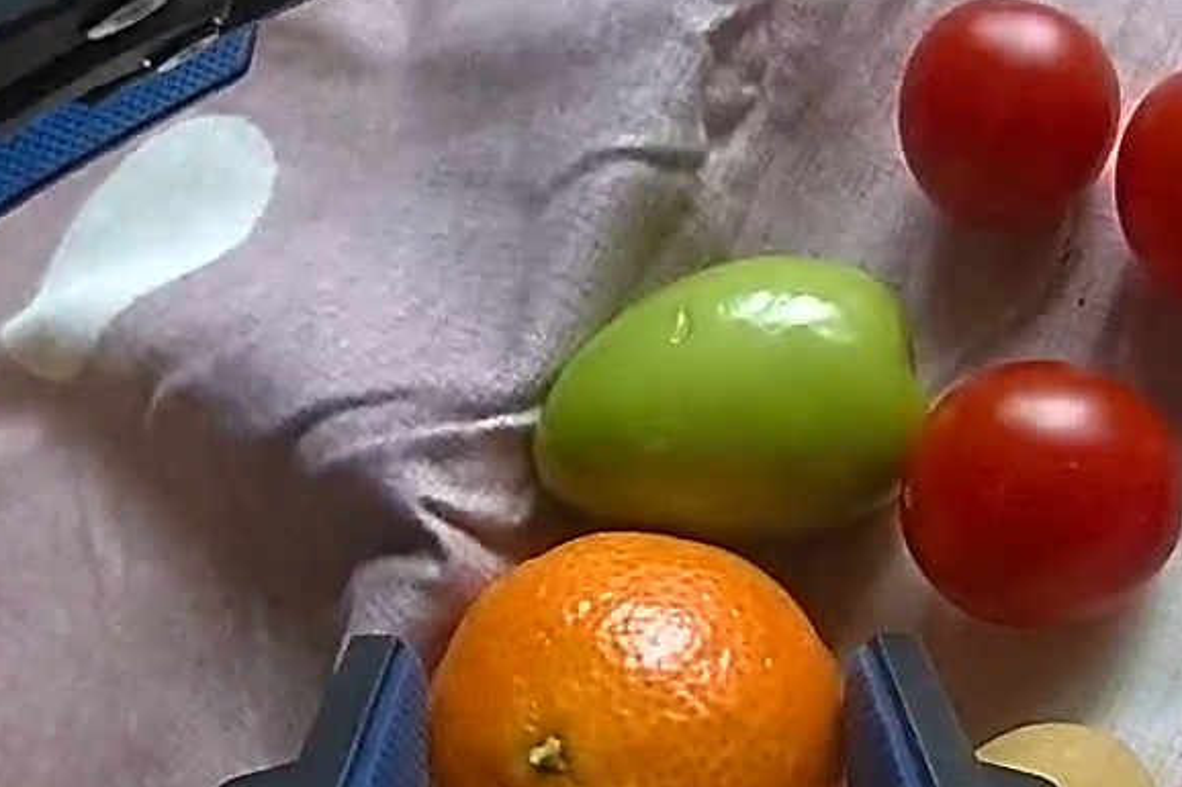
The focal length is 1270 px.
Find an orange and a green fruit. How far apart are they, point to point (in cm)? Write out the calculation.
Orange: pixel (639, 698), depth ≈ 11.3 cm
Green fruit: pixel (741, 403), depth ≈ 13.3 cm
Difference across the image ≈ 2.8 cm
Depth difference = 13.3 - 11.3 = 2.0 cm
Distance = sqrt(difference across the image^2 + depth difference^2) = sqrt(2.8^2 + 2.0^2) = 3.4 cm
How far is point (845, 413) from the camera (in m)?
0.13
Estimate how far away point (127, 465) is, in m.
0.21
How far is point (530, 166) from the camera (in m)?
0.17
